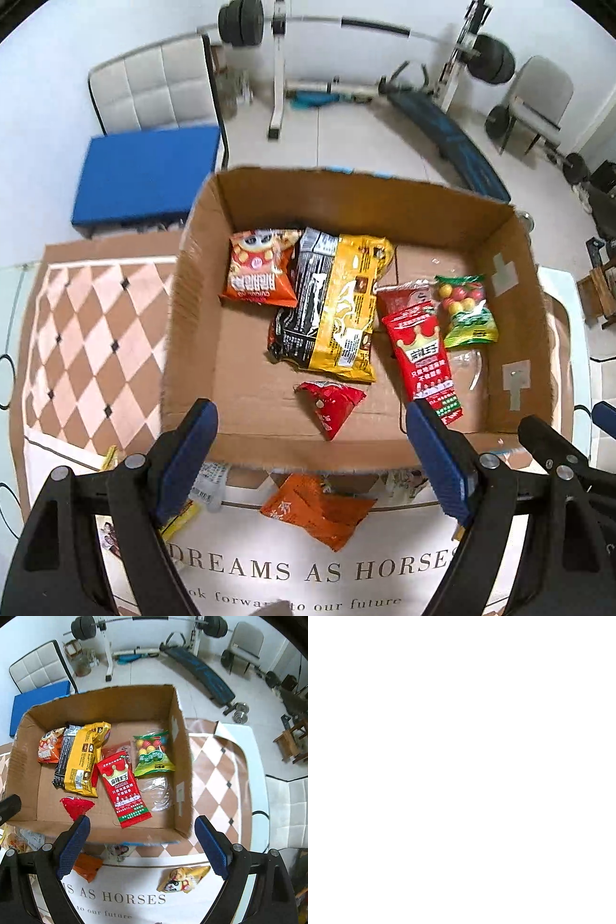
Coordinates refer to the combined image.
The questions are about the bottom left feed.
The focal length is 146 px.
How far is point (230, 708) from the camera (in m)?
1.123
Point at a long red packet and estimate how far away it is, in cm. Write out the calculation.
Location: (124, 786)
Opposite edges: (110, 756), (137, 823)
Size in pixels = √((137 − 110)² + (823 − 756)²) = 72 px
Actual size ≈ 14.2 cm
Depth = focal length × actual size ÷ size in pixels = 146 × 14.2 ÷ 72 = 28.8 cm
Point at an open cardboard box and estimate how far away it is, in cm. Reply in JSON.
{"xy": [180, 762], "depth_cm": 23.8}
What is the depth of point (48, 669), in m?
0.577
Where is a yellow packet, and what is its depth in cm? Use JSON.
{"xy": [181, 878], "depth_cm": 22.0}
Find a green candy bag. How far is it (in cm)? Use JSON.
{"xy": [153, 754], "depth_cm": 26.9}
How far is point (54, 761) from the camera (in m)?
0.282
